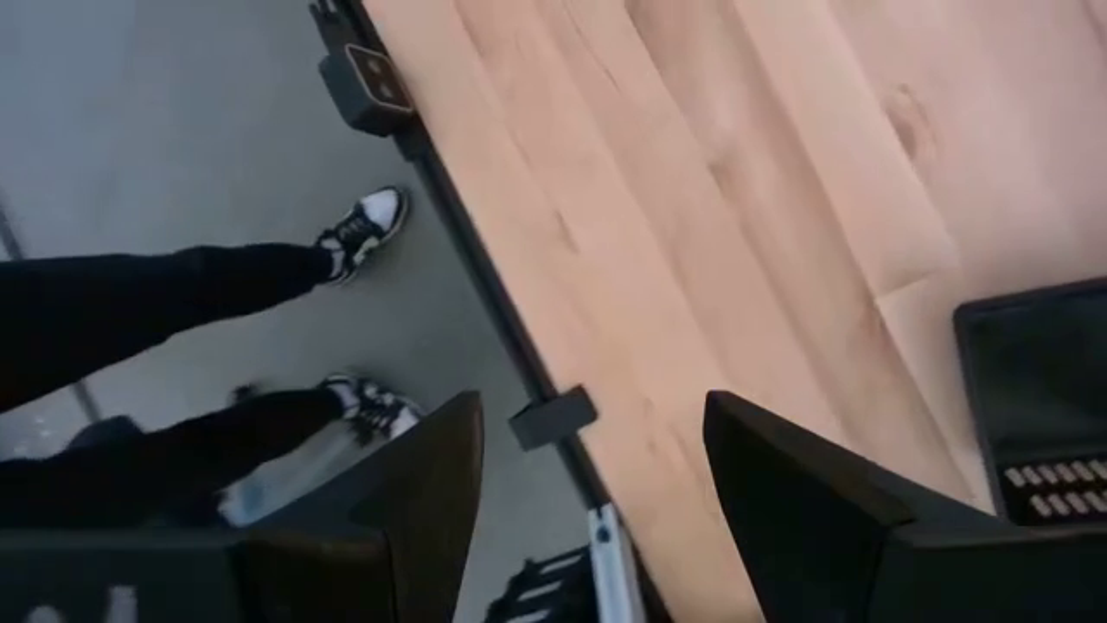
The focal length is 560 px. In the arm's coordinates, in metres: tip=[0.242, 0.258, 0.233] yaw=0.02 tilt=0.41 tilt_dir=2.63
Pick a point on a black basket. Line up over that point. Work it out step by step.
Black basket: at (1043, 402)
Going straight down, the gripper lands at: (712, 287)
Offset right in the image ≈ 0.161 m
Offset up in the image ≈ -0.048 m
Image right, in the arm's axes = (cos(yaw), sin(yaw)) = (cos(0.02), sin(0.02)) = (1.000, 0.020)
Image up, in the arm's axes = (-sin(yaw), cos(yaw)) = (-0.020, 1.000)
Move = offset right · image right + offset up · image up = 0.161 · (1.000, 0.020) + (-0.048) · (-0.020, 1.000) = (0.162, -0.045) m
Goal = tip + move = (0.242, 0.258) + (0.162, -0.045) = (0.404, 0.213) m
Length of the move = √(0.162² + (-0.045)²) = 0.168 m
Already lined up (within 0.02 m)? 0.168 ≥ 0.02, so no
